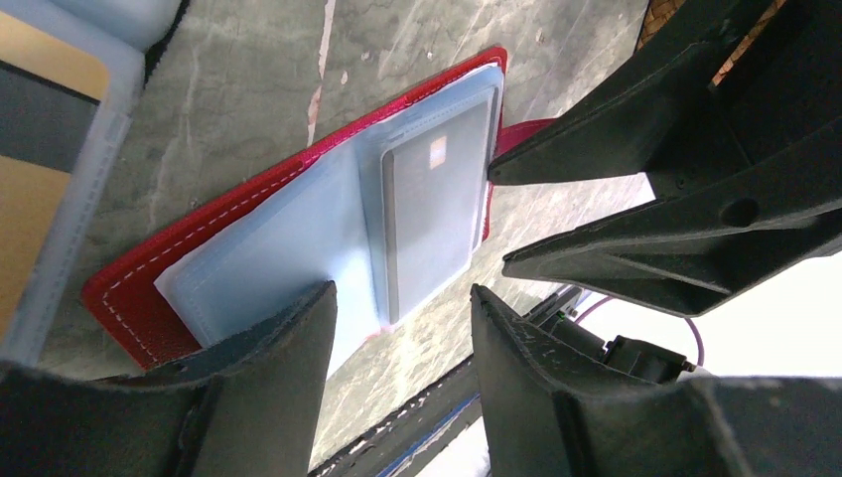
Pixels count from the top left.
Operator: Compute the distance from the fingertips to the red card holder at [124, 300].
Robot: roughly 3.2 in
